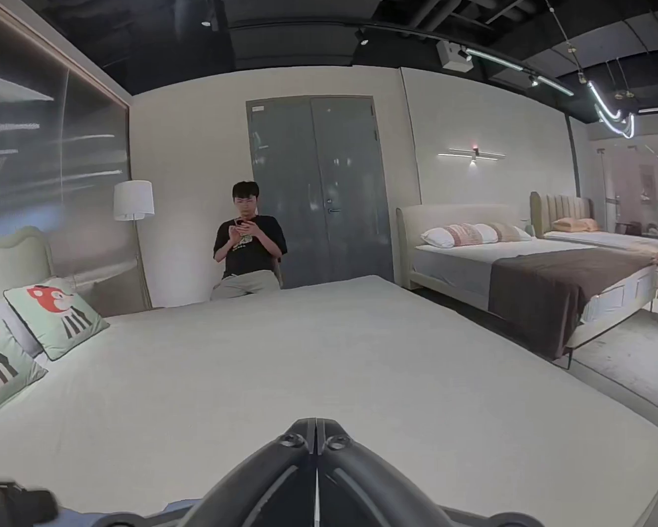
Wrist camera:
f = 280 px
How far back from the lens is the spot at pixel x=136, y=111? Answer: 2.49m
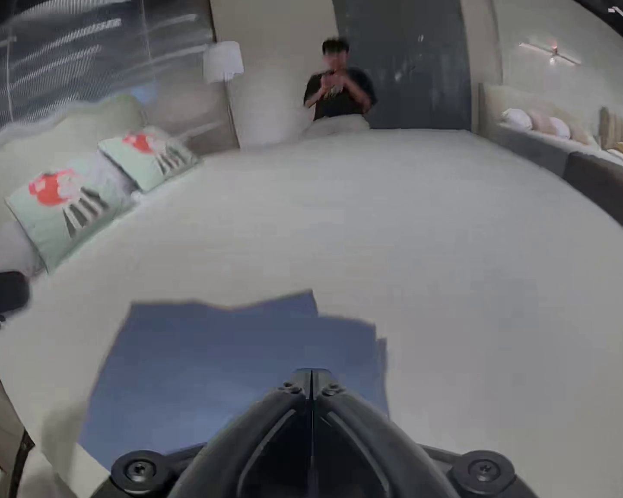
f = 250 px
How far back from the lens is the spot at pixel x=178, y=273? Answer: 0.32m
